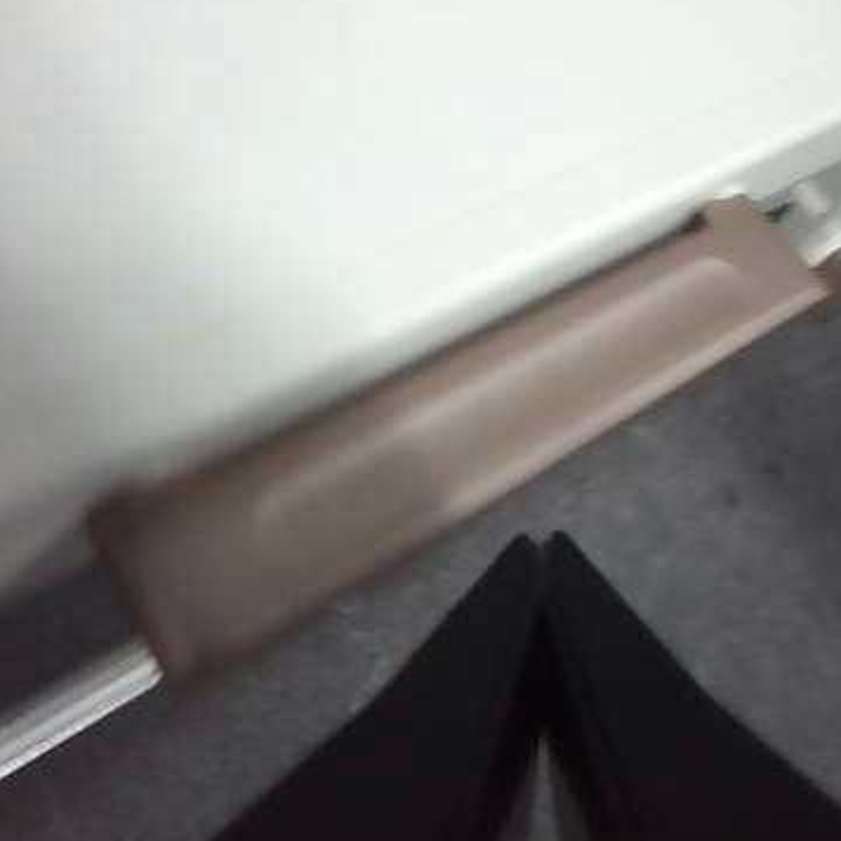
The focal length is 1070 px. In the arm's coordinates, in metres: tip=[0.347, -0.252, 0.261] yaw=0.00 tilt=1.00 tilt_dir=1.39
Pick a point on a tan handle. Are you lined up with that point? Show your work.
Tan handle: pixel (458, 422)
Going straight down, the gripper lands at: (502, 627)
Offset right in the picture ≈ -0.005 m
Offset up in the picture ≈ 0.036 m
Picture right, in the arm's axes = (cos(yaw), sin(yaw)) = (cos(0.00), sin(0.00)) = (1.000, 0.000)
Picture up, in the arm's axes = (-sin(yaw), cos(yaw)) = (0.000, 1.000)
Move = offset right · picture right + offset up · picture up = -0.005 · (1.000, 0.000) + 0.036 · (0.000, 1.000) = (-0.005, 0.036) m
New position = tip + move = (0.347, -0.252) + (-0.005, 0.036) = (0.342, -0.216) m
Length of the move = √((-0.005)² + 0.036²) = 0.036 m
Lined up (within 0.02 m)? 0.036 ≥ 0.02, so no
